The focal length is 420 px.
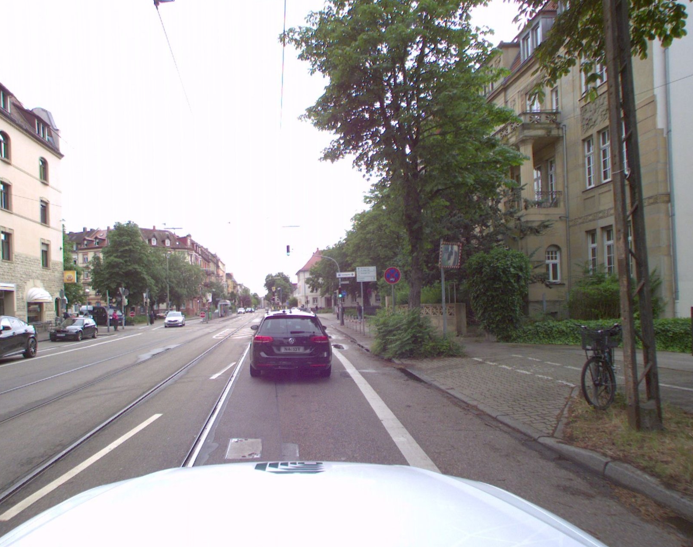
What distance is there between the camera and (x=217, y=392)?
23.6ft

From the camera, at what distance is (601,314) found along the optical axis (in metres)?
17.6

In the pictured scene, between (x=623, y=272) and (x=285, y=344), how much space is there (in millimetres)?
5244

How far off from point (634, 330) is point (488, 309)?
10.7 m

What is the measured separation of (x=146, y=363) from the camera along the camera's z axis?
11221 millimetres

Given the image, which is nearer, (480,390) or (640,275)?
(640,275)

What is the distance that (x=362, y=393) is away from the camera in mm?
7388

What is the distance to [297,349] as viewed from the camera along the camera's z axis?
8.09 m

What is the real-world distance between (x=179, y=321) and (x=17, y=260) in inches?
553

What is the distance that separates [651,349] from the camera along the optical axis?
16.4 feet

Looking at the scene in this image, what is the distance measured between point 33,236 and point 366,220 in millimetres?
28319

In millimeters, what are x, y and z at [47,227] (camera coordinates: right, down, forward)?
(-24599, -3805, 31051)

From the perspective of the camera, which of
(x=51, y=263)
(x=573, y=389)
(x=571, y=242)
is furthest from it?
(x=51, y=263)

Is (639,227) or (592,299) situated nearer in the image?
(639,227)

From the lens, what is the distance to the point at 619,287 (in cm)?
502

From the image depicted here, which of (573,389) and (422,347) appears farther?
(422,347)

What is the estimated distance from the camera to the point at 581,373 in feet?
19.3

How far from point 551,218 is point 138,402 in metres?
20.1

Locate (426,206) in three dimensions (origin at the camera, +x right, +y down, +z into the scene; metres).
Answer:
(2.66, -2.28, 15.61)

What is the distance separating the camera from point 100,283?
165ft

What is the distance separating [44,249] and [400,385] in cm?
3435

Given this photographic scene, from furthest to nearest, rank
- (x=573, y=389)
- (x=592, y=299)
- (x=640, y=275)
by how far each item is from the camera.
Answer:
(x=592, y=299) → (x=573, y=389) → (x=640, y=275)

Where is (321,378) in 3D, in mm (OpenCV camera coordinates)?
(-557, 2120, 8351)
